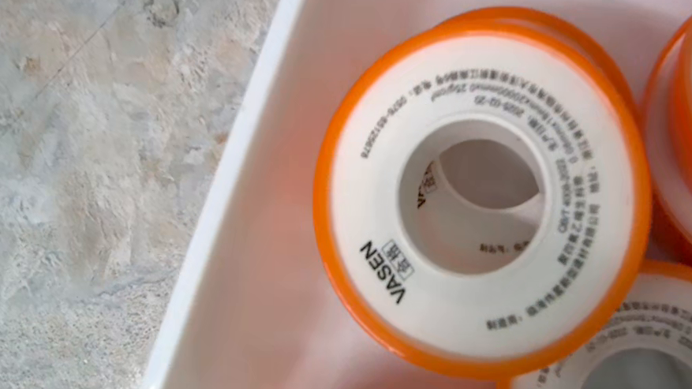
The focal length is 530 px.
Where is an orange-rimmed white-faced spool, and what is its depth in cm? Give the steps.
Position in the image: (519, 289)
Edges: (359, 323), (607, 75)
Size in the image = √((607 - 359)² + (323 - 75)²) = 351 px
True size ≈ 7.0 cm
Distance from the camera = focal length · true size / size in the image = 530 · 7.0 / 351 = 10.6 cm
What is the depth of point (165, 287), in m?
0.19
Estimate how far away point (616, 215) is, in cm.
10.6
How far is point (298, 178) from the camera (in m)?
0.13
